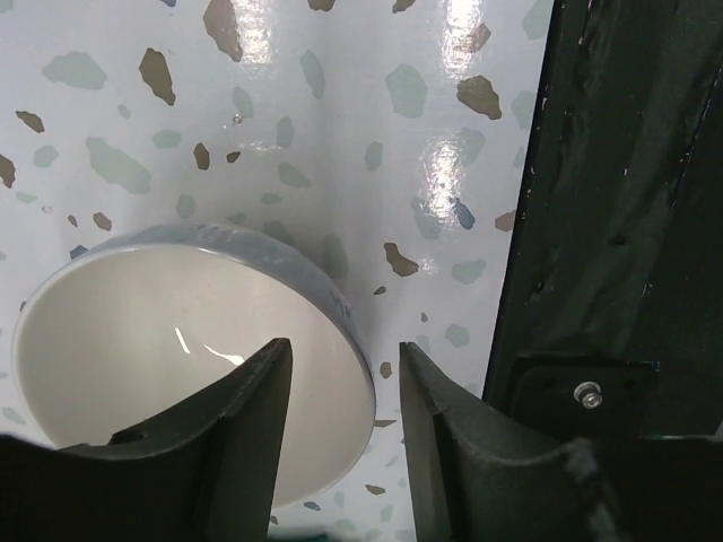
Estimate depth: point (594, 82). Answer in meters.
0.162 metres
Estimate the real-world distance between point (106, 237) and point (339, 418). Answer in meters.
0.126 metres
How far away from the viewer does point (661, 299) sit, in meters?
0.201 metres
What is the depth value of point (598, 251), in meters?
0.192 metres
I'd like the distance from the camera to point (58, 115). Answer in meters.
0.167 metres
Check whether the distance from the camera to point (339, 418) is below 0.08 metres. Reply YES or NO.
NO
Point (302, 241): more than 0.4 metres from the lens or not? Reply YES or NO.
NO
